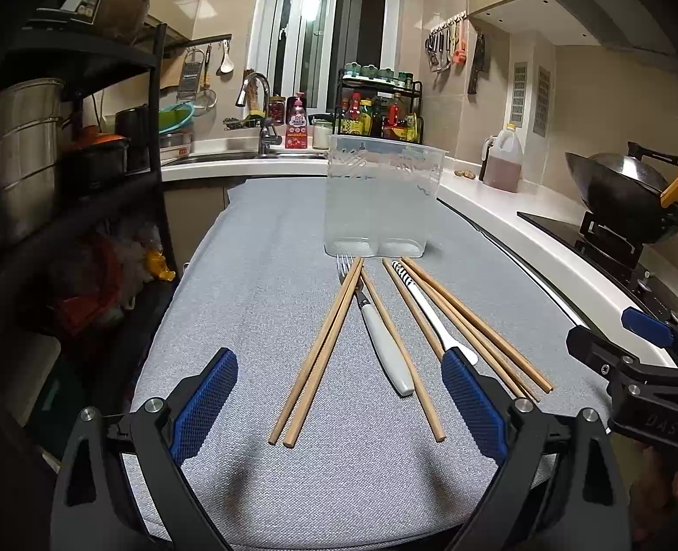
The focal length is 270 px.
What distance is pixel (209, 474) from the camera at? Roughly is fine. 0.11m
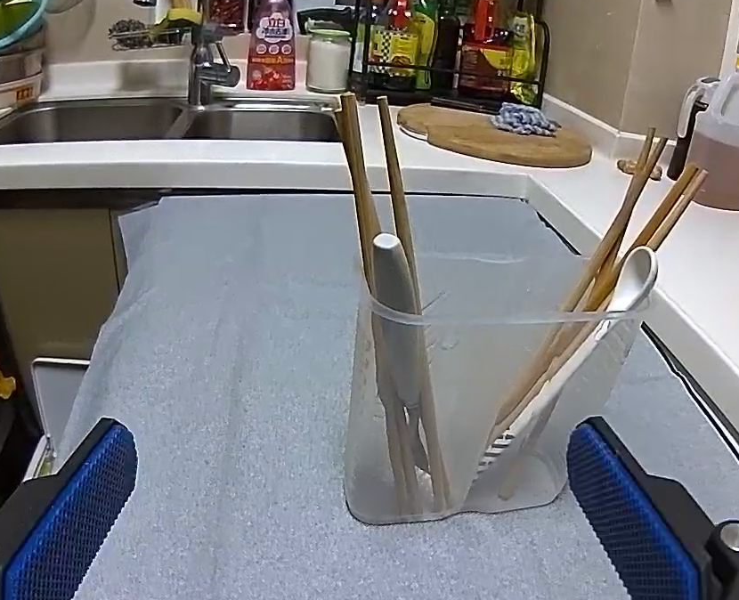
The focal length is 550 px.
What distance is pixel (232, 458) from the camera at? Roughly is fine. 0.34m
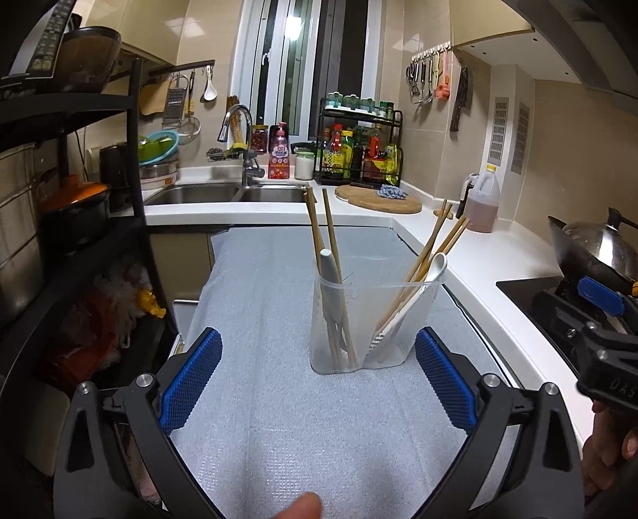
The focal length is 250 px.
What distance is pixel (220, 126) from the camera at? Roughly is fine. 1.03m
